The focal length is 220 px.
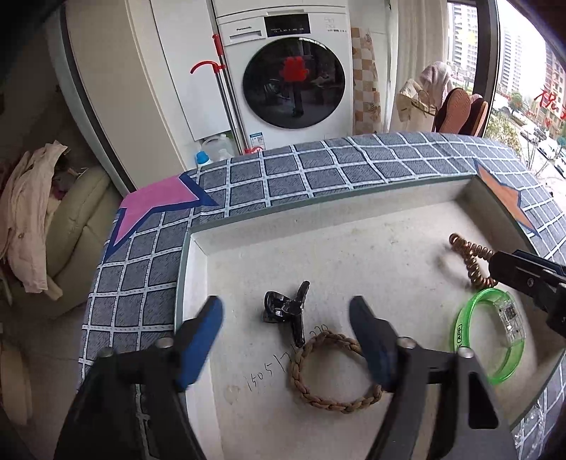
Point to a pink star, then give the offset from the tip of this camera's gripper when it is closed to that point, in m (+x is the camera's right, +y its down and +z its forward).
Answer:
[156,202], offset (-0.170, -0.088, 0.119)

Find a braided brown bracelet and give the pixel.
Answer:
(333, 372)

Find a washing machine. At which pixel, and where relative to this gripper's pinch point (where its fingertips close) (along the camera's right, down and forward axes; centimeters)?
(294, 81), offset (4.1, -77.5, 68.1)

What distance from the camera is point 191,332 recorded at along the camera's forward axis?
3.14 inches

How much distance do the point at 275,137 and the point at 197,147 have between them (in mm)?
420

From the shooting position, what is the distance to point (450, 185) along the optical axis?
16.7 centimetres

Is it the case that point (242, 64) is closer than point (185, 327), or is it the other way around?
point (185, 327)

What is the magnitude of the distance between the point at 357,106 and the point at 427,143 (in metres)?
0.980

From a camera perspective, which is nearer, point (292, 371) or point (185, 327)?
point (185, 327)

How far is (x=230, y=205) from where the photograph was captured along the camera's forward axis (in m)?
0.222

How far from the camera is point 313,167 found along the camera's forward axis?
24.0 centimetres

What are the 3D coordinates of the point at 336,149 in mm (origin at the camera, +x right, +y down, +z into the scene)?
(66, -118, 257)

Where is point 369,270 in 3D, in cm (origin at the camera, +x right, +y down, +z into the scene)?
(6.2, 2.1, 15.2)

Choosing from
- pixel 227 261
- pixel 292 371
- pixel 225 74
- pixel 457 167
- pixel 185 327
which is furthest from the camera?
pixel 225 74

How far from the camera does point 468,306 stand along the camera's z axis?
0.106 m

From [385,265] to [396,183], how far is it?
0.072 meters

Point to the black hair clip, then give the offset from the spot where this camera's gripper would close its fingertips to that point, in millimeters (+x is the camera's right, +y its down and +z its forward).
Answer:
[287, 311], offset (1, 6, -7)

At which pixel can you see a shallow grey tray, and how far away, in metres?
(318, 209), 0.165 metres

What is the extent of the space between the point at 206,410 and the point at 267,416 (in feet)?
0.122

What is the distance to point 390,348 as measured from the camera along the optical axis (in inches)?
2.68

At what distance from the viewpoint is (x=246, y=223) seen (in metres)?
0.162

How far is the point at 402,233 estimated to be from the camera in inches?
6.56
